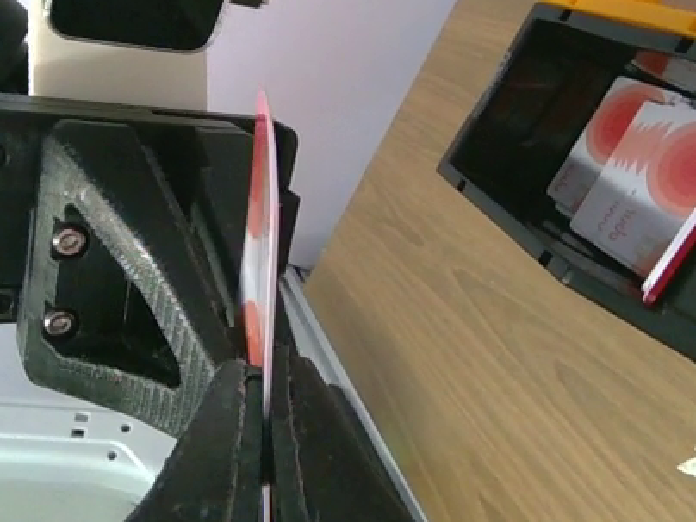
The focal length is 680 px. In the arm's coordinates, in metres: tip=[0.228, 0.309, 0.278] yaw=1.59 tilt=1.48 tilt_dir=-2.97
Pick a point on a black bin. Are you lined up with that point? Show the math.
Black bin: at (565, 57)
Going straight down, the gripper lands: right of the image
Error right in the image ≈ -0.001 m
Error up in the image ≈ 0.312 m
Image right, in the arm's axes = (cos(yaw), sin(yaw)) = (cos(1.59), sin(1.59)) = (-0.019, 1.000)
Image up, in the arm's axes = (-sin(yaw), cos(yaw)) = (-1.000, -0.019)
Move = error right · image right + error up · image up = -0.001 · (-0.019, 1.000) + 0.312 · (-1.000, -0.019) = (-0.312, -0.007) m
New position = tip + move = (0.228, 0.309) + (-0.312, -0.007) = (-0.084, 0.302) m
Distance to move = √((-0.312)² + (-0.007)²) = 0.312 m
Lined up (within 0.02 m)? 0.312 ≥ 0.02, so no
